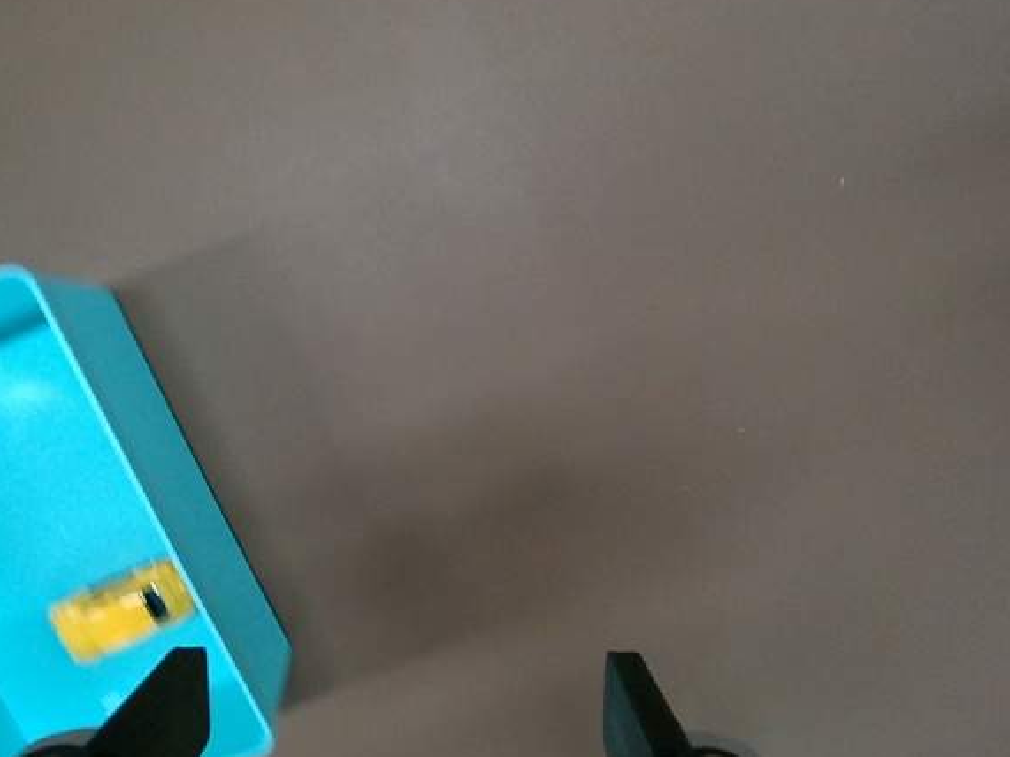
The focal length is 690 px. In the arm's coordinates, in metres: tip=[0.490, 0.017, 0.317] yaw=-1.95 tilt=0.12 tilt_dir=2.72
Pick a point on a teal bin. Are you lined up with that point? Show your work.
Teal bin: at (41, 473)
Spot straight below the gripper: (439, 400)
Error right in the image ≈ -0.285 m
Error up in the image ≈ -0.046 m
Image right, in the arm's axes = (cos(yaw), sin(yaw)) = (cos(-1.95), sin(-1.95)) = (-0.370, -0.929)
Image up, in the arm's axes = (-sin(yaw), cos(yaw)) = (0.929, -0.370)
Move = error right * image right + error up * image up = -0.285 * (-0.370, -0.929) + (-0.046) * (0.929, -0.370) = (0.063, 0.282) m
New position = tip + move = (0.490, 0.017) + (0.063, 0.282) = (0.553, 0.299) m
Distance to move = sqrt(0.063^2 + 0.282^2) = 0.289 m
Lined up (within 0.02 m)? 0.289 >= 0.02, so no
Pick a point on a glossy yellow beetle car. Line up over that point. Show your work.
Glossy yellow beetle car: at (107, 618)
Spot straight below the gripper: (439, 400)
Error right in the image ≈ -0.232 m
Error up in the image ≈ -0.140 m
Image right, in the arm's axes = (cos(yaw), sin(yaw)) = (cos(-1.95), sin(-1.95)) = (-0.370, -0.929)
Image up, in the arm's axes = (-sin(yaw), cos(yaw)) = (0.929, -0.370)
Move = error right * image right + error up * image up = -0.232 * (-0.370, -0.929) + (-0.140) * (0.929, -0.370) = (-0.044, 0.267) m
New position = tip + move = (0.490, 0.017) + (-0.044, 0.267) = (0.446, 0.284) m
Distance to move = sqrt((-0.044)^2 + 0.267^2) = 0.271 m
Lined up to begin with (within 0.02 m)? 0.271 >= 0.02, so no
